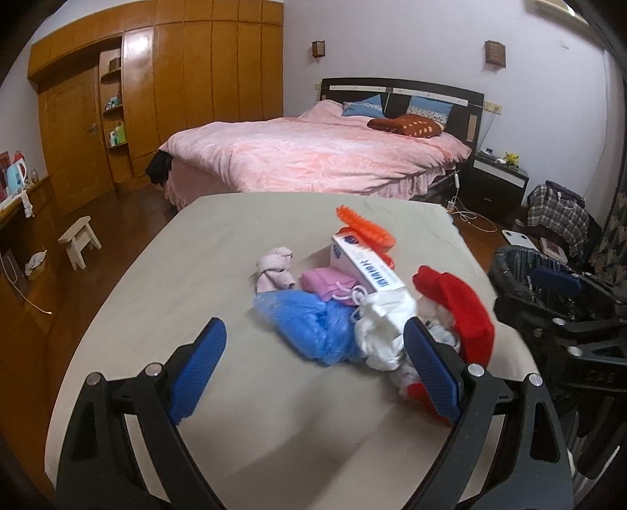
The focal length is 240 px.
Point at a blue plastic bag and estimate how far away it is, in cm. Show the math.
Pixel: (310, 322)
Endpoints: (300, 355), (319, 296)
Span in the image = √((319 − 300)² + (355 − 296)²) = 62 px
Physical span ≈ 5.7 cm
Distance = focal length × physical span / span in the image = 240 × 5.7 / 62 = 22.1 cm
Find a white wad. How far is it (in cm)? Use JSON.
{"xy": [384, 318], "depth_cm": 16.3}
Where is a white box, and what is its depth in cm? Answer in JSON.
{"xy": [365, 267], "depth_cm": 23.2}
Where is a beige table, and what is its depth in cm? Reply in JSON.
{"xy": [220, 251], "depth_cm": 34.6}
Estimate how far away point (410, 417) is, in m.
0.156
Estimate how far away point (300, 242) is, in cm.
36.3
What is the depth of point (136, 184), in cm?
226.9
